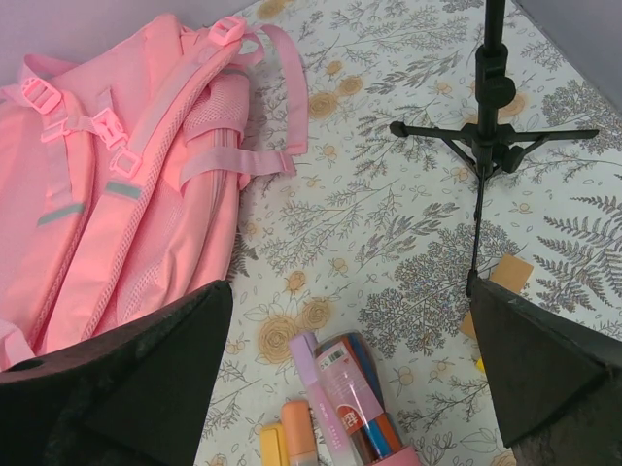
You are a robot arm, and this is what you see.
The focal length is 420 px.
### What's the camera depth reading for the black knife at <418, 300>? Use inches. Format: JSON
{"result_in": null}

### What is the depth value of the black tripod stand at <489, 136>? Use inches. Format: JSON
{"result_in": 12.1}

